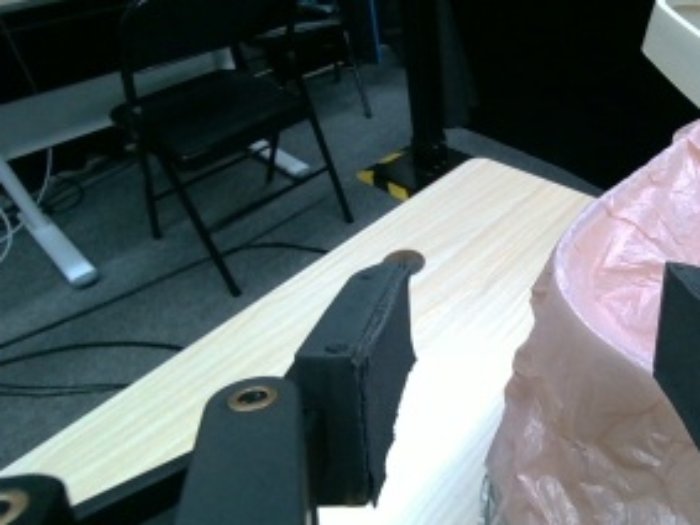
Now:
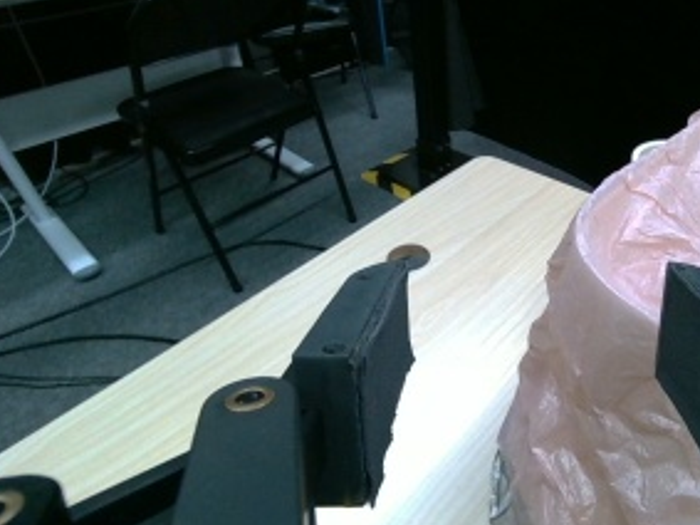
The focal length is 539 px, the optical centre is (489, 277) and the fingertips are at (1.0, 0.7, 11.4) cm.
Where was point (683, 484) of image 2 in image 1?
[664, 518]
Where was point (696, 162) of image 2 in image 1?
[679, 182]
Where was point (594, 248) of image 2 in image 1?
[574, 280]
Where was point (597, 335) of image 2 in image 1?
[577, 371]
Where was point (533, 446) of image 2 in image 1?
[518, 473]
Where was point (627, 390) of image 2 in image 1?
[607, 425]
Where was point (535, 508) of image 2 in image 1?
out of view
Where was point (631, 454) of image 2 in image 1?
[614, 487]
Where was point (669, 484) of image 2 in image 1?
[650, 518]
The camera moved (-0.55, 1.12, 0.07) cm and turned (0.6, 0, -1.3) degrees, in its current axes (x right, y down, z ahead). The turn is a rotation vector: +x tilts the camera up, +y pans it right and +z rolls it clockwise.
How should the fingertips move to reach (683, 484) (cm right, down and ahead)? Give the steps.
In image 1: (664, 518)
Lens distortion: small
Corrected for the turn = (664, 518) rotated by (-0.6, 0, 1.3) degrees = (659, 529)
Parallax in y = 529 - 484 = 45 px
Pixels from centre = 529 - 277 = 252 px
Depth = (focal length * move down - pixels from centre * move ahead) / parallax = (539 * 1.12 - 252 * 0.07) / 45 = (603.68 - 17.64) / 45 = 586.04 / 45 = 13.0 cm
Right of the camera = (x - centre x) * depth / focal length = (683 - 489) * 13.0 / 539 = 4.7 cm
Down from the camera = (y - centre y) * depth / focal length = (484 - 277) * 13.0 / 539 = 5.0 cm
Offset = (right, down, depth) - fingertips = (4.7, 5.0, 13.0) - (1.0, 0.7, 11.4) = (3.7, 4.3, 1.6) cm
Would closing now pinch that exact spot? no
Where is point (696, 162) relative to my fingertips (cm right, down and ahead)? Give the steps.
In image 1: (679, 182)
Lens distortion: small
Corrected for the turn = (679, 182) rotated by (-0.6, 0, 1.3) degrees = (681, 192)
Parallax in y = 192 - 162 = 30 px
Pixels from centre = 192 - 277 = -85 px
Depth = (focal length * move down - pixels from centre * move ahead) / parallax = (539 * 1.12 - (-85) * 0.07) / 30 = (603.68 - (-5.95)) / 30 = 609.63 / 30 = 20.3 cm
Right of the camera = (x - centre x) * depth / focal length = (696 - 489) * 20.3 / 539 = 7.8 cm
Down from the camera = (y - centre y) * depth / focal length = (162 - 277) * 20.3 / 539 = -4.3 cm
Offset = (right, down, depth) - fingertips = (7.8, -4.3, 20.3) - (1.0, 0.7, 11.4) = (6.8, -5.0, 8.9) cm
Would closing now pinch that exact spot? no
